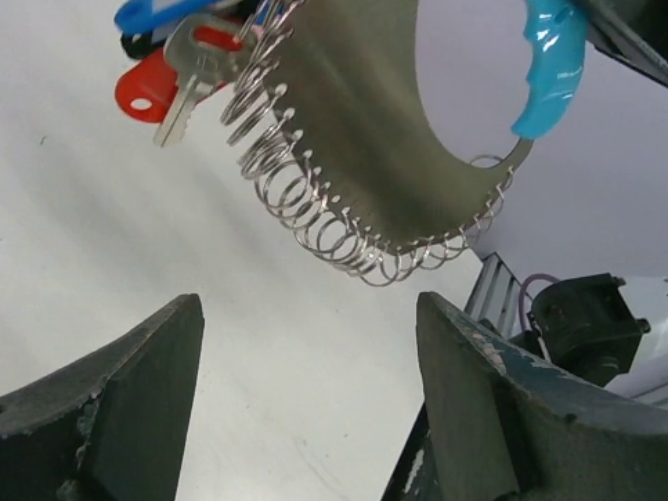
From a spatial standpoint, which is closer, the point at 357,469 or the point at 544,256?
the point at 357,469

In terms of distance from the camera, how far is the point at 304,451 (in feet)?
1.086

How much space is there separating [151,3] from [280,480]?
258mm

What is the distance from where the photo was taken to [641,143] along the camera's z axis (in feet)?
2.232

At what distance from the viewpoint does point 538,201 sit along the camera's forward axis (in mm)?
758

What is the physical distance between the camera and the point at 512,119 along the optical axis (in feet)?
2.409

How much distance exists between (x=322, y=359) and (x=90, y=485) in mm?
323

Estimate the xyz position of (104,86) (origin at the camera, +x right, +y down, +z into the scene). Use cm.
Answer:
(-16.7, -11.9, 38.2)

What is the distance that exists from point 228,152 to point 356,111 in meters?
0.295

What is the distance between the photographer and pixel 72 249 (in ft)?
0.945

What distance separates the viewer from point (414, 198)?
0.681 ft

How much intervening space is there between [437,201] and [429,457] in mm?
270

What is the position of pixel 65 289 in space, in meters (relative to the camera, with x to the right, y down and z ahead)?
(-0.137, 0.020, 0.271)

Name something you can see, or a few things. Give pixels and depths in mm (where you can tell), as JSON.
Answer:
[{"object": "blue handle", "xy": [542, 28], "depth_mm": 196}, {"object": "red-headed key", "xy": [158, 90]}, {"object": "keyring", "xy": [190, 58]}]

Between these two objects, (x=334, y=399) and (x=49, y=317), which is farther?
(x=334, y=399)

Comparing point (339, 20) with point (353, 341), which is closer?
point (339, 20)

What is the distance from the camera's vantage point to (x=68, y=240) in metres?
0.289

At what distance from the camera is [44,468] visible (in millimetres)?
61
